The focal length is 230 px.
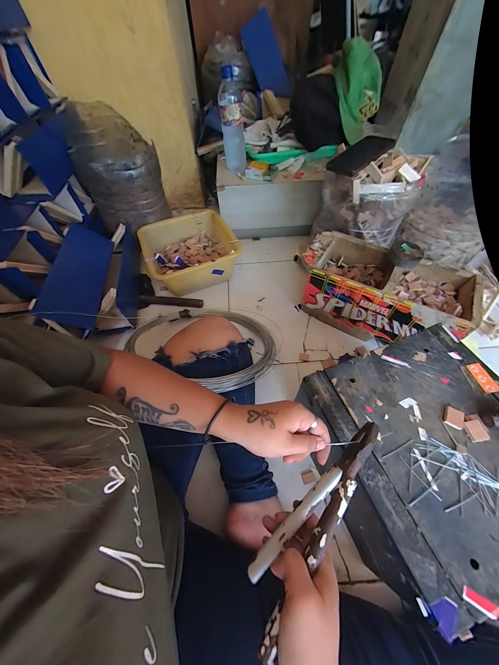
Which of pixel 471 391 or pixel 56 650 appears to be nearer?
pixel 56 650

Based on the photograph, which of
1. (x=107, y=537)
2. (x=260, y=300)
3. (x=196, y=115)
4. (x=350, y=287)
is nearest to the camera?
(x=107, y=537)

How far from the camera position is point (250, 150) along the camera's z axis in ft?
2.511

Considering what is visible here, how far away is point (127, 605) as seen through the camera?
14.5 centimetres

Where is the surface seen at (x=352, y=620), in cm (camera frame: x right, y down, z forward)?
(12.4, 34.5, 27.0)

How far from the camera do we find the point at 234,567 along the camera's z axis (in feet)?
1.034

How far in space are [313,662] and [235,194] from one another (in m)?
0.882

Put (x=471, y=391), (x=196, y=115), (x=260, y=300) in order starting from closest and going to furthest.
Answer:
(x=471, y=391)
(x=260, y=300)
(x=196, y=115)

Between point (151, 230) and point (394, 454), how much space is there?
834mm

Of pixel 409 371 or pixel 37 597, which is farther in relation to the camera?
pixel 409 371

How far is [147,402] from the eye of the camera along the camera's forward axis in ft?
0.867

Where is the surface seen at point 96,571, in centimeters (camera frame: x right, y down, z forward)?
(-9.7, 15.1, 14.3)

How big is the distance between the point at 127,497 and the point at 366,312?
0.560m

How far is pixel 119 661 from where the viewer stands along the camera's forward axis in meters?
0.128

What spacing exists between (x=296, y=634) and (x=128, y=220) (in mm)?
921

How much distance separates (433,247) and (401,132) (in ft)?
1.676

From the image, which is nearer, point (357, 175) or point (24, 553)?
point (24, 553)

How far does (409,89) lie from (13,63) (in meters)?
1.132

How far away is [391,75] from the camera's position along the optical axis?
86.2cm

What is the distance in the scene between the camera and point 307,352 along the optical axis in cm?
61.0

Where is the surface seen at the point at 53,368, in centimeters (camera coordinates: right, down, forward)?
(-18.2, 3.3, 21.0)

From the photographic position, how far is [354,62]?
0.654 m

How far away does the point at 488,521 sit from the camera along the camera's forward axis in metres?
0.253
